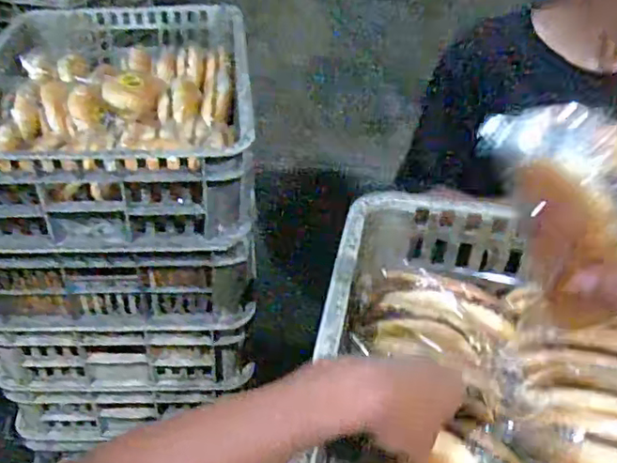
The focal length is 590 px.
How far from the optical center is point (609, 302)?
0.328 metres

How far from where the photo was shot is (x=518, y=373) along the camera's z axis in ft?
1.823

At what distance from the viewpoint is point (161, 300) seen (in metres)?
0.827

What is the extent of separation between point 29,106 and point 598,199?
0.908 metres

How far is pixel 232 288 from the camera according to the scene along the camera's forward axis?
2.719 feet

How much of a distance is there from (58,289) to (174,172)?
10.19 inches

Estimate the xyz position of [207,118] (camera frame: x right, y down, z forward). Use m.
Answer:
(-0.166, -0.178, 0.964)

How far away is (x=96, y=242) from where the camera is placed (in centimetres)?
75.9

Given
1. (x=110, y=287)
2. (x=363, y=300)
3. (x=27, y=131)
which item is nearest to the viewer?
(x=363, y=300)

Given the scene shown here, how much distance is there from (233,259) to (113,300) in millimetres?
192

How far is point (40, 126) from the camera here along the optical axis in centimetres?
96.5

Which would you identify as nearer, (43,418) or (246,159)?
(246,159)

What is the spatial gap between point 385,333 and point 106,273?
16.96 inches

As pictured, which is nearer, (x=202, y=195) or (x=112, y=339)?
(x=202, y=195)

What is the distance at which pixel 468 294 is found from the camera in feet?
1.971

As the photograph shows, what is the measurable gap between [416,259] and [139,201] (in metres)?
0.346

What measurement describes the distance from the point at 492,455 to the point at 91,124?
0.759 m

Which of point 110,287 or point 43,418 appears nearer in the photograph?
point 110,287

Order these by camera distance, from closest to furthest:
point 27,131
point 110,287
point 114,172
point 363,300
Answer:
point 363,300 < point 114,172 < point 110,287 < point 27,131

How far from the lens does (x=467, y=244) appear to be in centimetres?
63.9

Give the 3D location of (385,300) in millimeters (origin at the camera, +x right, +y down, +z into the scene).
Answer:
(77, 73, 618)

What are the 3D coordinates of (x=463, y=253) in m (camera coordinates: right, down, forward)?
(0.158, 0.025, 0.639)

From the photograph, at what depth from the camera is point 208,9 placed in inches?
48.91
